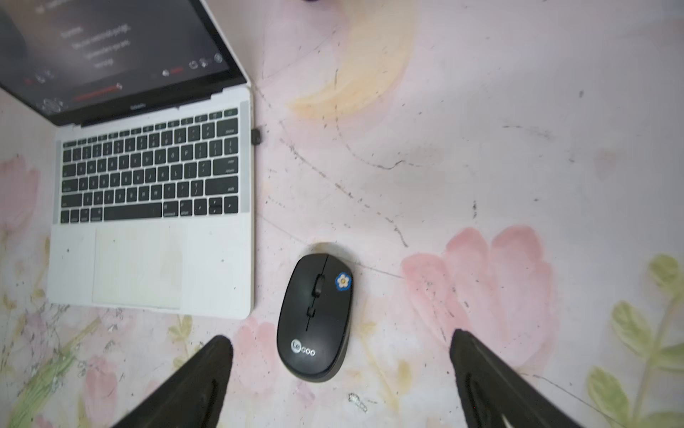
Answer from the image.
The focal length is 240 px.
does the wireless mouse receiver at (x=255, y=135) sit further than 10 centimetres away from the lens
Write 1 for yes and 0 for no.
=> 1
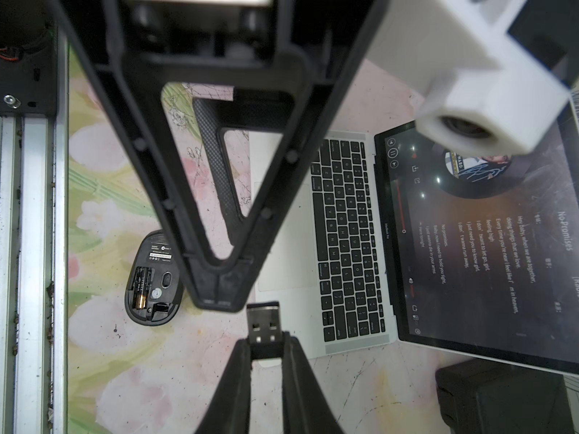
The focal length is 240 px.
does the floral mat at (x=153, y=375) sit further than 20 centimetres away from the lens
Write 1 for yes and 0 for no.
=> 1
